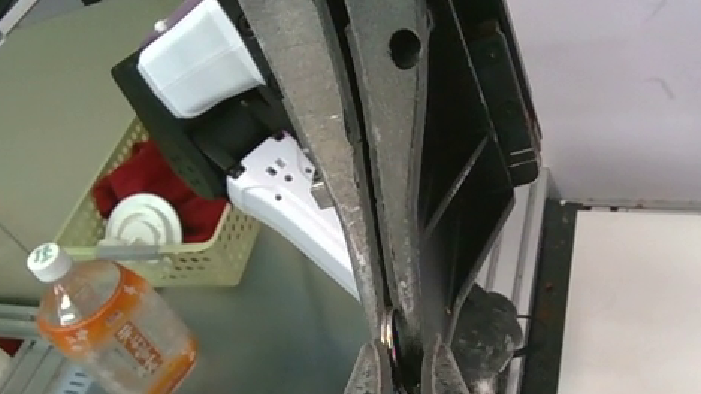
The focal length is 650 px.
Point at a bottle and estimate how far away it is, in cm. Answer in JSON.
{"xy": [109, 321], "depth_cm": 57.0}
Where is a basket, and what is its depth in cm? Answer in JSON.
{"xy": [180, 264], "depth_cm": 72.5}
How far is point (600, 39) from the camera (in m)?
0.622
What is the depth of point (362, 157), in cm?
15.5
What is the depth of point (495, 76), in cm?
18.2
